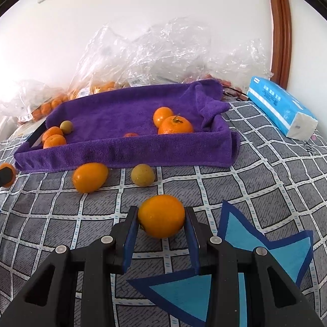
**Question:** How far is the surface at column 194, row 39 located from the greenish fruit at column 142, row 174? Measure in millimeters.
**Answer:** about 297 millimeters

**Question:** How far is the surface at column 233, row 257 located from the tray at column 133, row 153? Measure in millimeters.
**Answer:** about 138 millimeters

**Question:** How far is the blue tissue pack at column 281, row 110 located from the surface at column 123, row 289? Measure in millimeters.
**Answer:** about 320 millimeters

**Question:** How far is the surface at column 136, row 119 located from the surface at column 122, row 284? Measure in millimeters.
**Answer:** about 236 millimeters

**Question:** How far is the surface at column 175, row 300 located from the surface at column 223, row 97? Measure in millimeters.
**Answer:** about 363 millimeters

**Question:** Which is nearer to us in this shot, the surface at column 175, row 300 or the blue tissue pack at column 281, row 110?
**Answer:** the surface at column 175, row 300

